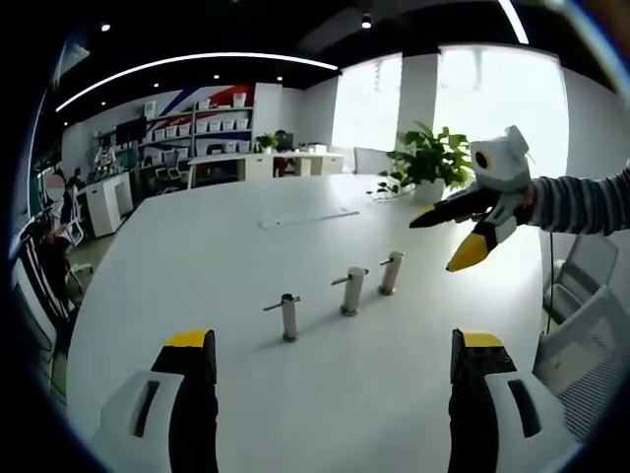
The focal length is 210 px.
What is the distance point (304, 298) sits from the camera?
283 mm

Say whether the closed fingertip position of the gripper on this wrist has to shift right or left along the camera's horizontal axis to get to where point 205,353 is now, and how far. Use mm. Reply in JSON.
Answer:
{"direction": "left", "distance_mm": 59}

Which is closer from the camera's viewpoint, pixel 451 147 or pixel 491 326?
pixel 491 326

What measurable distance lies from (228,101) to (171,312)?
18.287 feet

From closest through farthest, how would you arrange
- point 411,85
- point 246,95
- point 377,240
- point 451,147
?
point 377,240 < point 451,147 < point 411,85 < point 246,95

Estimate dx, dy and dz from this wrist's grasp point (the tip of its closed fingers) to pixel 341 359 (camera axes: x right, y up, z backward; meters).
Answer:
(0.010, -0.069, -0.084)

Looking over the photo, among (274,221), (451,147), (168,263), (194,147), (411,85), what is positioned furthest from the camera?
(194,147)

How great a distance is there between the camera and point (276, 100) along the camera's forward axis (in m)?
4.395

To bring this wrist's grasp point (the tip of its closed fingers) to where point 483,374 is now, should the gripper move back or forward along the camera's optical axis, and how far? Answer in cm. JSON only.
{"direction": "back", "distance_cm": 6.2}

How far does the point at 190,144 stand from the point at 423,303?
16.963 feet

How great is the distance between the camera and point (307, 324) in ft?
0.791

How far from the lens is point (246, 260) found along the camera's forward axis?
35.2cm

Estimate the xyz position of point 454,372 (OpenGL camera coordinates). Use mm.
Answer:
(59, -62, -71)

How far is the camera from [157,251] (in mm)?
336

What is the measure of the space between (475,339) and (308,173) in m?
3.696

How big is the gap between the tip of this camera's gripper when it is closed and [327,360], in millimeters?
106

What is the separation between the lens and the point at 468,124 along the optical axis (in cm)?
185.3

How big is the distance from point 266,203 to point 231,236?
0.242 meters

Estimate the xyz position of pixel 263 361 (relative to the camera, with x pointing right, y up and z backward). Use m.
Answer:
(-0.069, -0.126, -0.186)

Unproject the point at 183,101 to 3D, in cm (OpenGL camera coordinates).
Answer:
(-357.0, 343.6, -330.9)

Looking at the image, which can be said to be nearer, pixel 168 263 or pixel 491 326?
pixel 491 326

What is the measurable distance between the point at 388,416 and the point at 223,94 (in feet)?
19.341

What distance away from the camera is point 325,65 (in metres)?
3.119

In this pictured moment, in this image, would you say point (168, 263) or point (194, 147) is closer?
point (168, 263)

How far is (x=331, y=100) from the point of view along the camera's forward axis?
12.890ft

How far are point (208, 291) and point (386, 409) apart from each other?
0.911 ft

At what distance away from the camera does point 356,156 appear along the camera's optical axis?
5.366 ft
